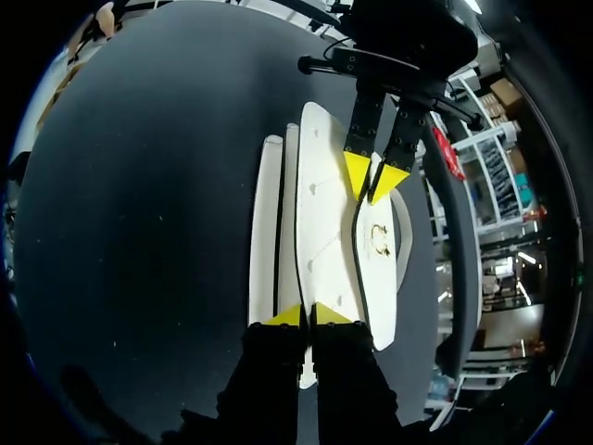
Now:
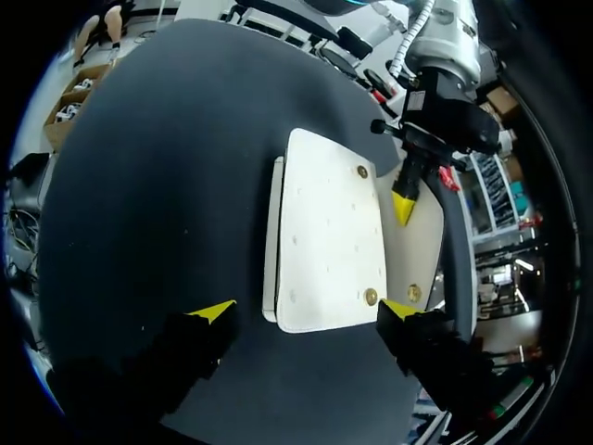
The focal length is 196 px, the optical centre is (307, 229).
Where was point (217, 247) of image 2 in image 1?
[200, 239]
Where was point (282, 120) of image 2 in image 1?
[284, 91]
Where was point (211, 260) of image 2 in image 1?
[192, 257]
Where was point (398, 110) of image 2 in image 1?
hidden
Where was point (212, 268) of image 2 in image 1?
[194, 268]
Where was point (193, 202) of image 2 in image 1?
[170, 182]
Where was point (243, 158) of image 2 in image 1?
[236, 129]
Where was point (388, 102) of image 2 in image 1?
hidden
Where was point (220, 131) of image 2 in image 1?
[209, 99]
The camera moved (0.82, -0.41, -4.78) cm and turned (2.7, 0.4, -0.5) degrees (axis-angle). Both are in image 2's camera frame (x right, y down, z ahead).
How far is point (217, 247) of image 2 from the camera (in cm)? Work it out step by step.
In image 1: (200, 239)
Lens distortion: too large to triangulate
Estimated depth ≈ 17.2 cm
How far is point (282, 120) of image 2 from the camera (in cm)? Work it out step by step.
In image 1: (284, 91)
Lens distortion: too large to triangulate
Estimated depth ≈ 26.0 cm
